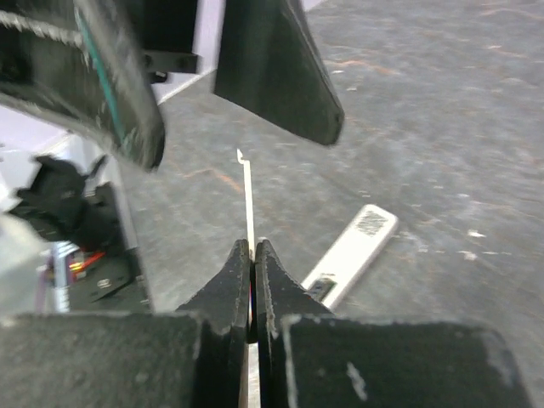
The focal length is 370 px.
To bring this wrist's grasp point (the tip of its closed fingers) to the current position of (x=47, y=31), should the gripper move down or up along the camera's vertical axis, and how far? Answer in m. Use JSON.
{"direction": "up", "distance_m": 0.065}

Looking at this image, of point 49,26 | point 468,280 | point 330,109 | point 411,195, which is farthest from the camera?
point 411,195

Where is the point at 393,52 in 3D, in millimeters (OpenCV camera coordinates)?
(178, -222, 543)

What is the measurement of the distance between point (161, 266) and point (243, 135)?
225mm

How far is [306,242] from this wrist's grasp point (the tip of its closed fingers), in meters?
0.281

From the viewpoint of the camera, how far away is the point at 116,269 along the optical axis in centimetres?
48.1

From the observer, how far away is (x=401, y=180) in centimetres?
42.8

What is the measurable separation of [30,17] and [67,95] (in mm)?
26

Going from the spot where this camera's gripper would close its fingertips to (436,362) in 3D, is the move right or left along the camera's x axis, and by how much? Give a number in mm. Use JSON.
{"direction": "right", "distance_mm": 22}

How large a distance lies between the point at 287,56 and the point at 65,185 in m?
0.390

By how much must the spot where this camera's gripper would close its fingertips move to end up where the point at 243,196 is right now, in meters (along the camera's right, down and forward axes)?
(-0.031, -0.027, 0.341)

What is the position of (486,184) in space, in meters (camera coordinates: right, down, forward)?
(0.226, -0.020, 0.393)

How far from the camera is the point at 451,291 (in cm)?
35.0

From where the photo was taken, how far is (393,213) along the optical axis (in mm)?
409

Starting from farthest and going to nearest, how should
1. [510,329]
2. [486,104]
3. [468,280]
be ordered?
[486,104], [468,280], [510,329]

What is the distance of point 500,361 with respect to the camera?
33mm

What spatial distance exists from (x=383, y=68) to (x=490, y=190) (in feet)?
0.787

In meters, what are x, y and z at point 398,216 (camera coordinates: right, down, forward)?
(0.137, 0.013, 0.406)

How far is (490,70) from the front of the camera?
1.542ft

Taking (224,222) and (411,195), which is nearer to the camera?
(411,195)

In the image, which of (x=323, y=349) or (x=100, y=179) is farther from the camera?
(x=100, y=179)

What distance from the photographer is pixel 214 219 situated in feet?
1.590

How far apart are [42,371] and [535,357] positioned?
377mm

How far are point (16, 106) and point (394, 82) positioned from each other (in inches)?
19.49

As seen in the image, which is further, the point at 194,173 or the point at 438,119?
the point at 194,173

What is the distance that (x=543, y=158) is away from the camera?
0.389m

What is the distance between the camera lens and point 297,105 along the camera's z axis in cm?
14.5
